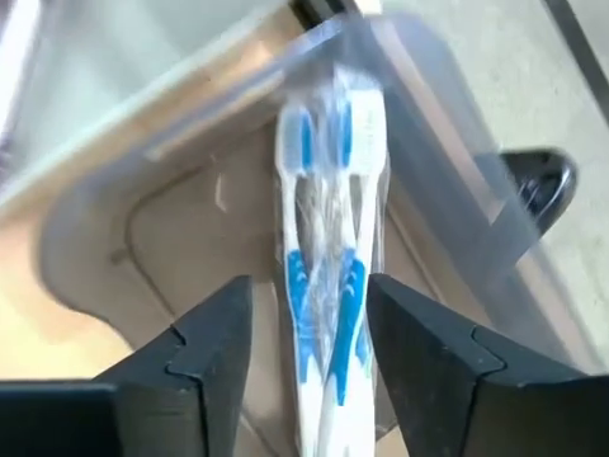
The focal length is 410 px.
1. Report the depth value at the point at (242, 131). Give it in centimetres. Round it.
20 cm
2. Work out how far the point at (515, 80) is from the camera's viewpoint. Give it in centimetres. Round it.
129 cm
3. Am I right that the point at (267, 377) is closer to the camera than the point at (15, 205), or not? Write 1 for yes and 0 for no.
0
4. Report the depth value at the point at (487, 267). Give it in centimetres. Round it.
22 cm
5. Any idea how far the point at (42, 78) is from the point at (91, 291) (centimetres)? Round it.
9 cm
